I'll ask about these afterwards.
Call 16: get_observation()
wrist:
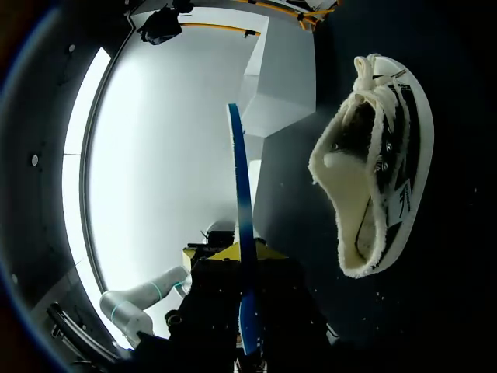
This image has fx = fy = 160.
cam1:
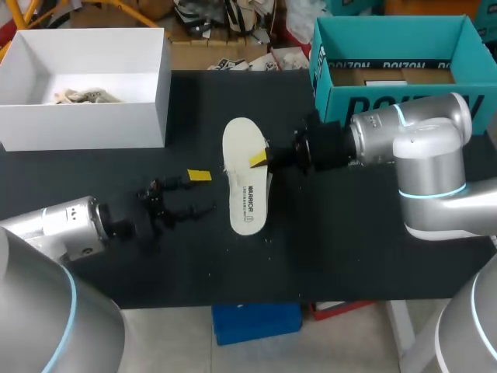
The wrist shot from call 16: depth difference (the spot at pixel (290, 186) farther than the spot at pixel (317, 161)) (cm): 25.7
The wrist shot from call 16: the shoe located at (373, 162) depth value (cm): 8.3
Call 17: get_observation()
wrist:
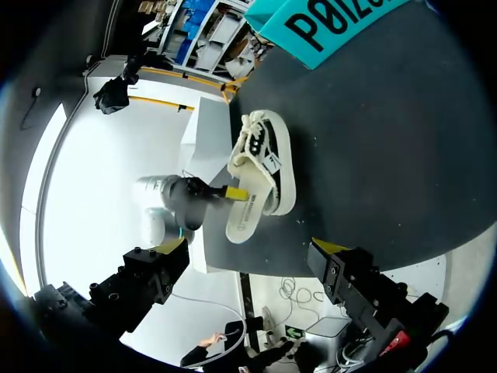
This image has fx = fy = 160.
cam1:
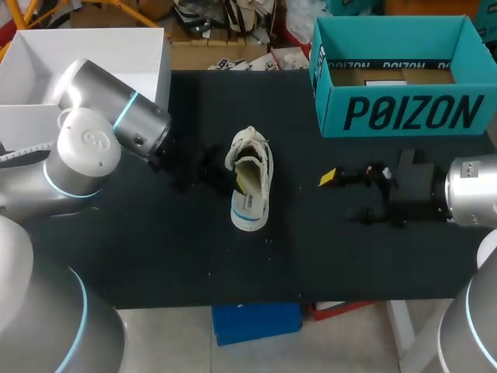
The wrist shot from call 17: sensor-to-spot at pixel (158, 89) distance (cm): 166.9
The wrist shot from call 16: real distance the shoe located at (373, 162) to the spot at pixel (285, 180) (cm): 36.2
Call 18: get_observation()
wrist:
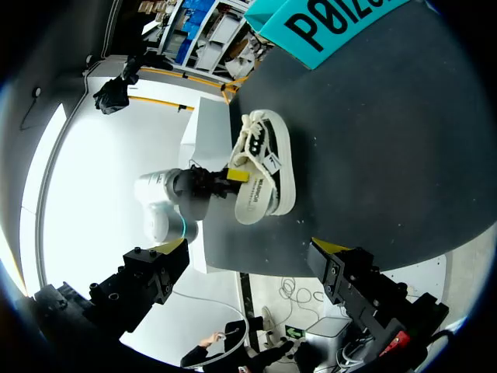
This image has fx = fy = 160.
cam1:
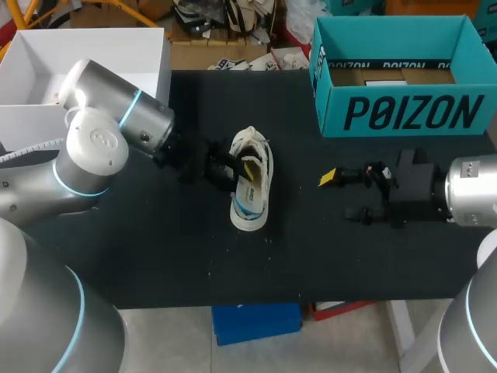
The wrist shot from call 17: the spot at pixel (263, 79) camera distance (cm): 46.5
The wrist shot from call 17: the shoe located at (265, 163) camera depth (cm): 30.4
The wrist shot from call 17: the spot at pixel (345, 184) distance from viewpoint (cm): 22.8
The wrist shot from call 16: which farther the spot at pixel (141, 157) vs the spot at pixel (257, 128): spot at pixel (141, 157)
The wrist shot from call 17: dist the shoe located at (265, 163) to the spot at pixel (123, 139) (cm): 182.1
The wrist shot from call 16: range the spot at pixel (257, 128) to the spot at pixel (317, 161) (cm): 43.2
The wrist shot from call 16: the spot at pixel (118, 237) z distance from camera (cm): 123.5
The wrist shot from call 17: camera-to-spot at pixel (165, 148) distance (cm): 162.0
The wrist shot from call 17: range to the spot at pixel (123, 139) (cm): 136.4
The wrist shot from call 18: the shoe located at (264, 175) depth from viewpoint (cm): 29.8
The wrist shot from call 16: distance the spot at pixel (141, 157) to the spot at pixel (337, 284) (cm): 161.7
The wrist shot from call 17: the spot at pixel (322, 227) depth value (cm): 25.4
